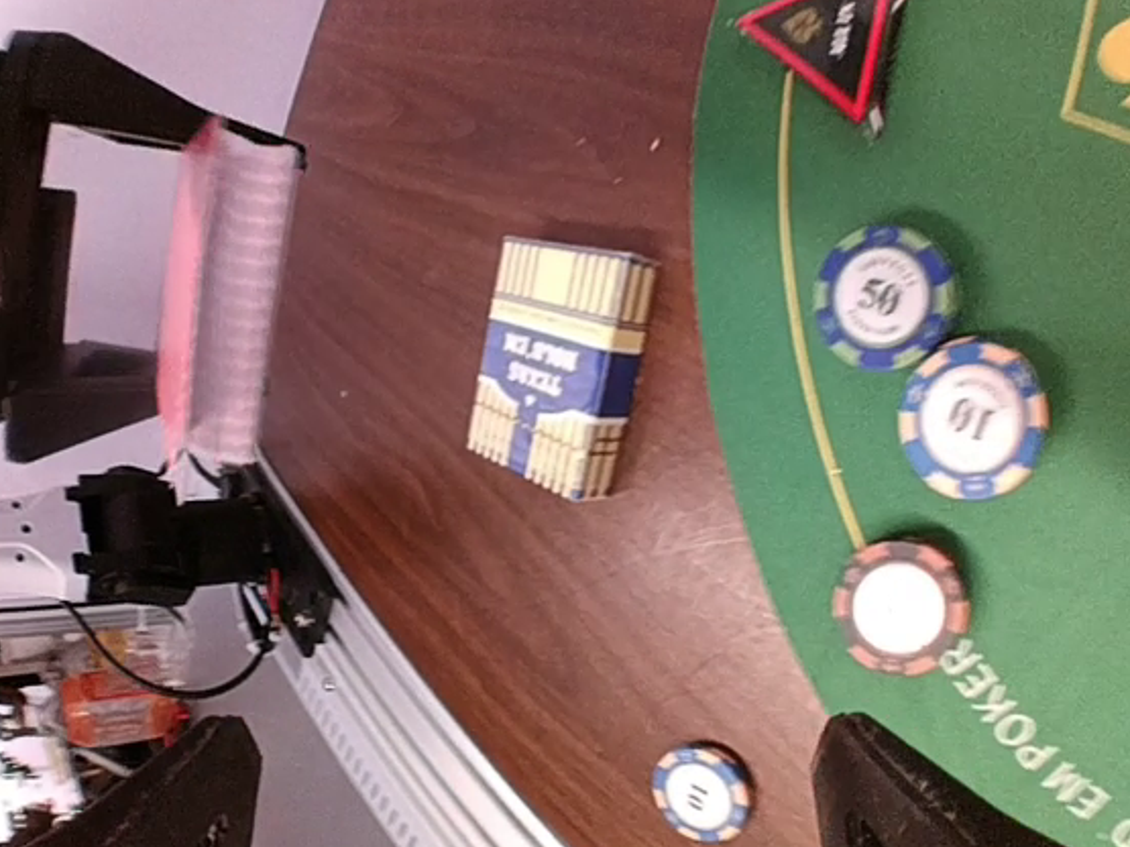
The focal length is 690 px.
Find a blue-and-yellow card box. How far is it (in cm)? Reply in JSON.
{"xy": [567, 367], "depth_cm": 25.1}
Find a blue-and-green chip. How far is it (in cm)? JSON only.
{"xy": [886, 292], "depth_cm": 16.7}
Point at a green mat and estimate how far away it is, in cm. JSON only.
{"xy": [1086, 569], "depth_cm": 13.7}
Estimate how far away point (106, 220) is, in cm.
47.0
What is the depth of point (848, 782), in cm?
8.5
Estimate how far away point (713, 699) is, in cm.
22.4
